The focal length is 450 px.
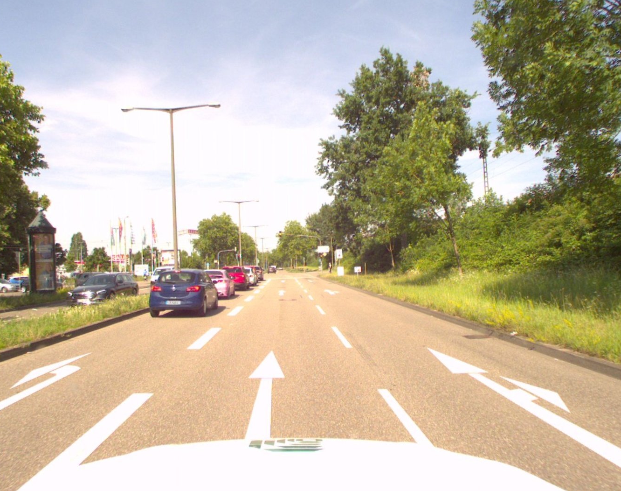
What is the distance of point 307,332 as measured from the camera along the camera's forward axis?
10389 millimetres

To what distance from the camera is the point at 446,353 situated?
7716mm

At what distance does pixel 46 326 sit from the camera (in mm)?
9226

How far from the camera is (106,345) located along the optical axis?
340 inches

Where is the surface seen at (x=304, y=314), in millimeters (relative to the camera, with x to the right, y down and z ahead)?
(-231, 2140, 14051)

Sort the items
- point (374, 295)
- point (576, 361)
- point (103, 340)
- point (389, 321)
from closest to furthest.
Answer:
point (576, 361) → point (103, 340) → point (389, 321) → point (374, 295)

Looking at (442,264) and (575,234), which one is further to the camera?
(442,264)

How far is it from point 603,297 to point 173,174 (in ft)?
63.9

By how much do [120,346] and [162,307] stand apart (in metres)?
4.77

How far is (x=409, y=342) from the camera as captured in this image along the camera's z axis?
885 cm

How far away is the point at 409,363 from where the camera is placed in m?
6.94

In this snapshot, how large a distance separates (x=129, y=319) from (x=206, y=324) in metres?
2.77

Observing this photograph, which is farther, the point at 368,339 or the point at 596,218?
the point at 596,218

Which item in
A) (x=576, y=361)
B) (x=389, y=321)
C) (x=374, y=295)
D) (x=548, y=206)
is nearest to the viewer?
(x=576, y=361)

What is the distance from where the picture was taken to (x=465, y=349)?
8074mm

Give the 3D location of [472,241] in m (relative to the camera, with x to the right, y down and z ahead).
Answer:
(10.51, -0.18, 30.53)

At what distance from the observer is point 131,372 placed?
20.8 feet

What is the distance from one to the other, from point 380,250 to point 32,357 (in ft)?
164

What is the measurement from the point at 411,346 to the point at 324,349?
1659 millimetres

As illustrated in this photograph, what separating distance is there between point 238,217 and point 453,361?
177 feet

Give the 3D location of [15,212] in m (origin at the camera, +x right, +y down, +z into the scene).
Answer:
(-48.50, -5.33, 71.21)

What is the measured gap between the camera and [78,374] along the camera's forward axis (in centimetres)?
619

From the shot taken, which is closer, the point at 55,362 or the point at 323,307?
the point at 55,362
